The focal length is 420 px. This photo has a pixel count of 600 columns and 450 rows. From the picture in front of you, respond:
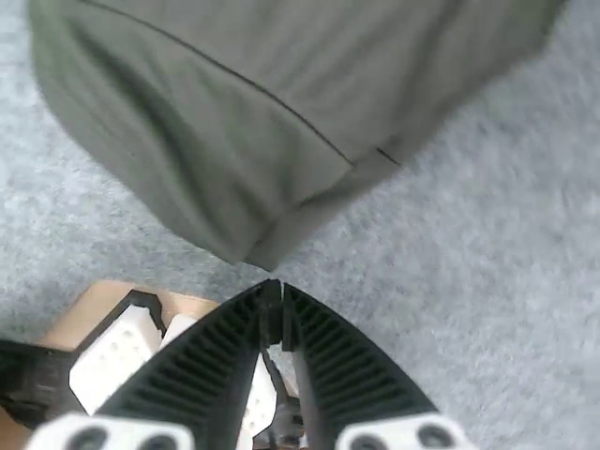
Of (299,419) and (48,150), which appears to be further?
(299,419)

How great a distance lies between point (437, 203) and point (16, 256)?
207 millimetres

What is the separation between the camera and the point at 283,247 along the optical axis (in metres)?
0.207

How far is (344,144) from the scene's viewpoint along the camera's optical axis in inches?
7.35

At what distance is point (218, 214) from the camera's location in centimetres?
20.0

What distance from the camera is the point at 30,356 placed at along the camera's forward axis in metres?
0.233

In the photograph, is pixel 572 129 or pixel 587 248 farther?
pixel 587 248

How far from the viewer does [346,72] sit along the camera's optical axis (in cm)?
17.5

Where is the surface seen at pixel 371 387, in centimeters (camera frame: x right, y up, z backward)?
(1.3, -3.4, -8.9)

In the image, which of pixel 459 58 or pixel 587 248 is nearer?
pixel 459 58

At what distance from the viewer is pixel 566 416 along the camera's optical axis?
25.3 cm

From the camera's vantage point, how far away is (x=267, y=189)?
19.5cm

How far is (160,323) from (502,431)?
213 mm

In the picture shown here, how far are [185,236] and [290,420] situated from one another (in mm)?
130

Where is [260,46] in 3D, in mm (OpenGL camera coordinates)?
(-20, 72, -171)

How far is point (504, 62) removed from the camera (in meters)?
0.173

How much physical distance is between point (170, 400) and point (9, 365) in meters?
0.205
